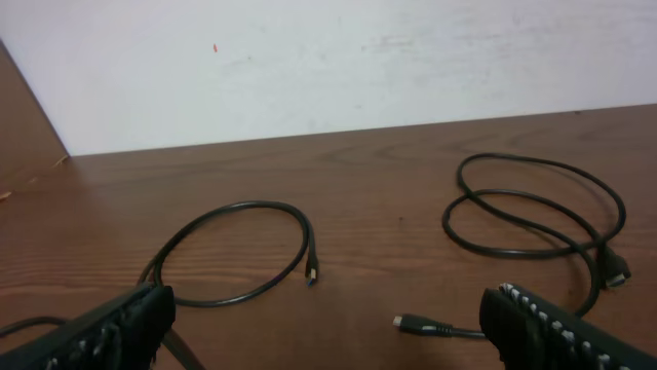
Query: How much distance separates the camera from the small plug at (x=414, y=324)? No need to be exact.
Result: 27 cm.
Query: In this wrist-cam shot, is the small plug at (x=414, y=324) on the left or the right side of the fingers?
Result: Right.
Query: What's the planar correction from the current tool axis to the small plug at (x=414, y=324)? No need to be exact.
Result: Right 7 cm and down 15 cm.
